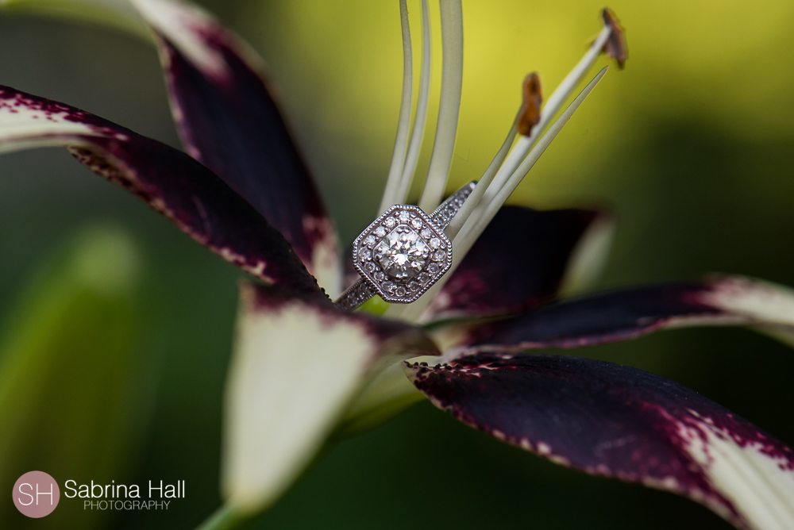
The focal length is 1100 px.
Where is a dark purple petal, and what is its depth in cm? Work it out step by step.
Position in the image: (514, 262)
Endpoints: (423, 319), (595, 211)
Apparent size = sqrt((595 - 423)**2 + (319 - 211)**2) = 203 px
Real size ~ 2.8 cm
Depth = focal length * real size / apparent size = 1100 * 2.8 / 203 = 15.2 cm
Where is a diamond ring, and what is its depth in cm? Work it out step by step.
Position in the image: (402, 252)
Endpoints: (345, 308), (474, 184)
Apparent size = sqrt((474 - 345)**2 + (308 - 184)**2) = 179 px
Real size ~ 1.9 cm
Depth = focal length * real size / apparent size = 1100 * 1.9 / 179 = 11.7 cm
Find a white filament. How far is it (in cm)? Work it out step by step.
Position in the image: (489, 209)
Endpoints: (401, 319), (606, 67)
Apparent size = sqrt((606 - 401)**2 + (319 - 67)**2) = 325 px
Real size ~ 3.7 cm
Depth = focal length * real size / apparent size = 1100 * 3.7 / 325 = 12.5 cm
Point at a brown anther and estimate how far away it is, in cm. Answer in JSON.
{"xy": [530, 105], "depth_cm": 12.1}
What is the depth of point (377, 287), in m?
0.118
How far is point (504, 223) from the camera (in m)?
0.156
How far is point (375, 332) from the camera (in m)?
0.089
